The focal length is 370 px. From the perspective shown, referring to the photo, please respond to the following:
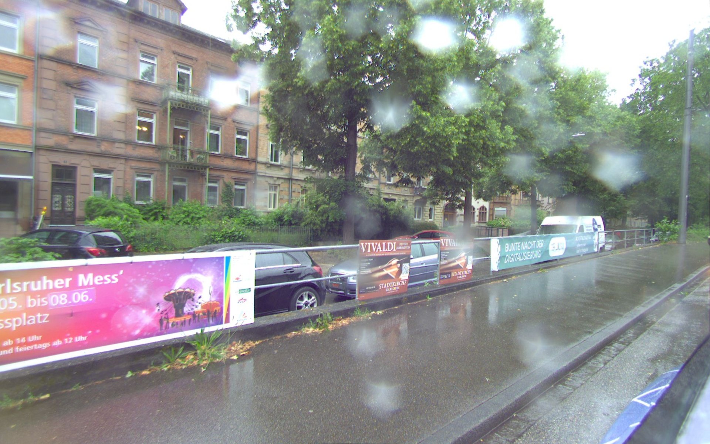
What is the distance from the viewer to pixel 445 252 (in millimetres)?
6649

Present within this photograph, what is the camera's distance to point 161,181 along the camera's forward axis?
23152 millimetres

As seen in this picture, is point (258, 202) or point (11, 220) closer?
point (11, 220)

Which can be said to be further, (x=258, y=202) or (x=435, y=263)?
(x=258, y=202)

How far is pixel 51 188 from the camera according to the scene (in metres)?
19.6

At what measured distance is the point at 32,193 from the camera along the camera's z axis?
62.2ft

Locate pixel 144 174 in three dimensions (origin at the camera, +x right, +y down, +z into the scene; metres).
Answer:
(-12.70, -2.59, 22.70)

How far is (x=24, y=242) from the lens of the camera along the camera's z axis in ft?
28.4

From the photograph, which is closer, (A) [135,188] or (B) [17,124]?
(B) [17,124]

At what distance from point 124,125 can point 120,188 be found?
11.7 feet

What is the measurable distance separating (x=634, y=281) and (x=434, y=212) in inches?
1411

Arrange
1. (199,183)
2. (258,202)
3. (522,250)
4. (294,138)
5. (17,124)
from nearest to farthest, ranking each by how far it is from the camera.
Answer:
(522,250) < (294,138) < (17,124) < (199,183) < (258,202)

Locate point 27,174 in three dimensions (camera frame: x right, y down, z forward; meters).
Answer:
(-14.70, -1.91, 16.72)

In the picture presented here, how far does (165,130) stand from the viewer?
2317 centimetres

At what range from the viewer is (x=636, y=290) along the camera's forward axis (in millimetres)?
7093

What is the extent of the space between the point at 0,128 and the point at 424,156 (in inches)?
816

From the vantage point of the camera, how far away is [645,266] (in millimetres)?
10544

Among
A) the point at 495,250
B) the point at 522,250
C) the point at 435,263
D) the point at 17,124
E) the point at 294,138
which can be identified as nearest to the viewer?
the point at 435,263

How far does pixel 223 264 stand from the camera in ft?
12.9

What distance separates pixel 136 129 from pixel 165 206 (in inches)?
337

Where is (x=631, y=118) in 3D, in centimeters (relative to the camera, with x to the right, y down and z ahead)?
(2146, -731, 2805)

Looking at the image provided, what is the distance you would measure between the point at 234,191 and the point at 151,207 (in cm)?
635

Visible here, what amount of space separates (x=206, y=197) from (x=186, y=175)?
2.25 metres
